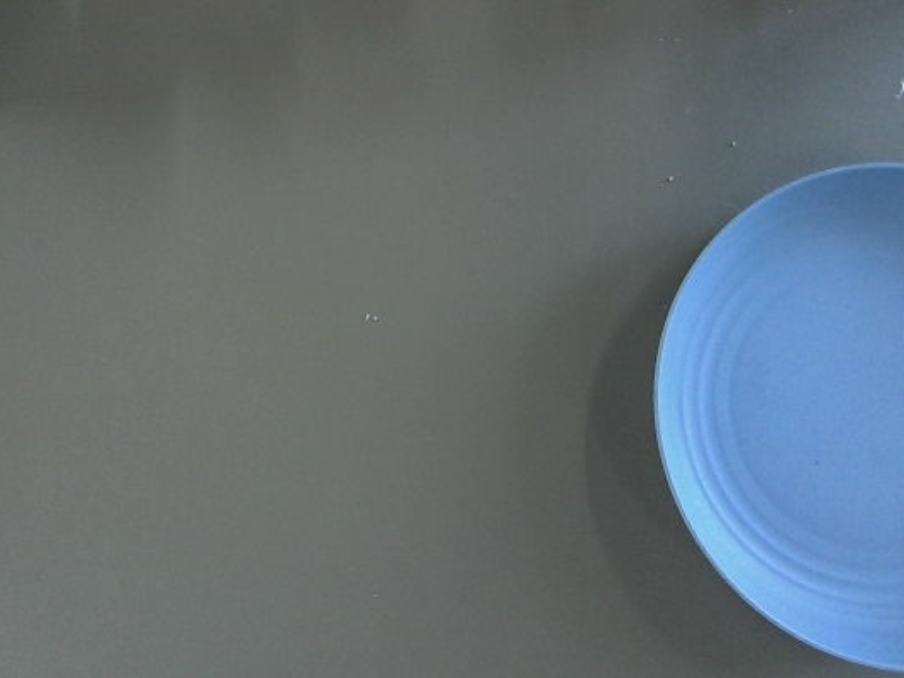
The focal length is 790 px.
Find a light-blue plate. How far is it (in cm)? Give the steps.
Position in the image: (814, 409)
Endpoints: (784, 185), (784, 631)
Apparent span = 631 - 185 = 446 px
Actual span ≈ 19.9 cm
Distance = focal length × actual span / apparent span = 790 × 19.9 / 446 = 35.2 cm
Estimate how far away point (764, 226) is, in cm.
37.0
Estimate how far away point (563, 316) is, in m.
0.385
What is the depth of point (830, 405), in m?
0.375
